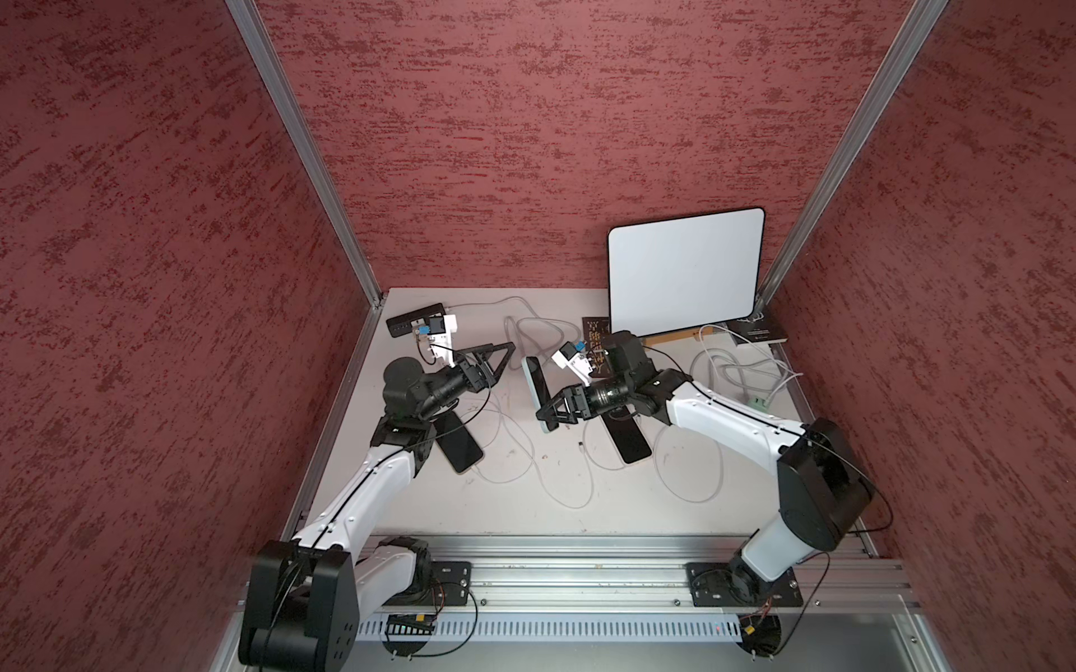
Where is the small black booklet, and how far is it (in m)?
(762, 327), 1.151 m
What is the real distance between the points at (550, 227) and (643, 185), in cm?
25.6
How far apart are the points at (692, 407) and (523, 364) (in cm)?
31.3
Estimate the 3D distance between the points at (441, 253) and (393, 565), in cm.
80.8
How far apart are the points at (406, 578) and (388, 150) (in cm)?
86.3
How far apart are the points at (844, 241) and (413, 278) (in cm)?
113.3
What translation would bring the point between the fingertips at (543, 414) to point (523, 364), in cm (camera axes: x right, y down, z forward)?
-3.7, -9.7, -1.8
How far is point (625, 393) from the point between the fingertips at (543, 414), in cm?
16.7
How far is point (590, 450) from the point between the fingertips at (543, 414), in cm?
21.5
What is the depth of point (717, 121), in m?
0.872
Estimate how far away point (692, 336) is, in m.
1.097
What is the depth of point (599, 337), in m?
1.120
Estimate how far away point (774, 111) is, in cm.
86.0
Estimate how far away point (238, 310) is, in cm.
72.8
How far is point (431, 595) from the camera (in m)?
0.734
